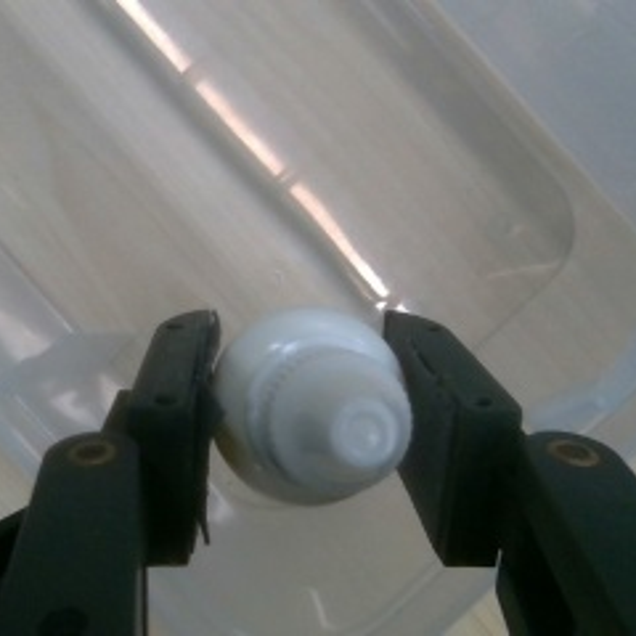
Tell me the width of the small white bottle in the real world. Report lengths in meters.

0.03

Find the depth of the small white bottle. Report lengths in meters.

0.08

